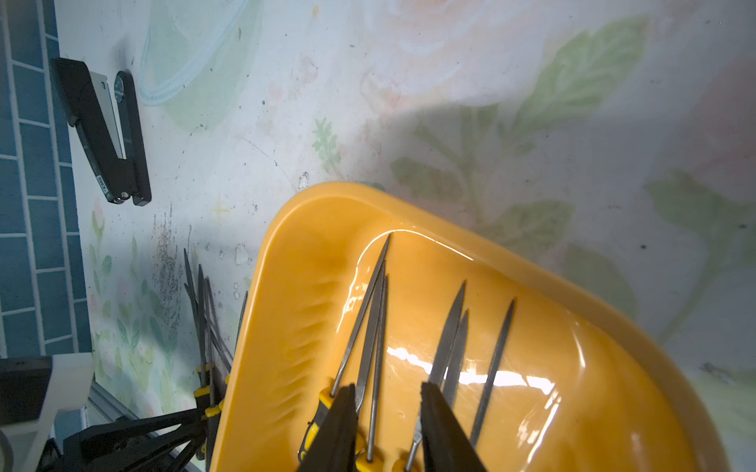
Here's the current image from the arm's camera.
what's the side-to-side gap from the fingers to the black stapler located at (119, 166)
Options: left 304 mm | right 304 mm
left 304 mm
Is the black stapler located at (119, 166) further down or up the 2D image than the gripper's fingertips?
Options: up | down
up
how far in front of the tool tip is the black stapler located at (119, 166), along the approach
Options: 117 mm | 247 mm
247 mm
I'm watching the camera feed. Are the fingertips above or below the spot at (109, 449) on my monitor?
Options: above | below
above
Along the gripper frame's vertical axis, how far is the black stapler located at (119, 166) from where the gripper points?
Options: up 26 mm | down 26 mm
up 26 mm
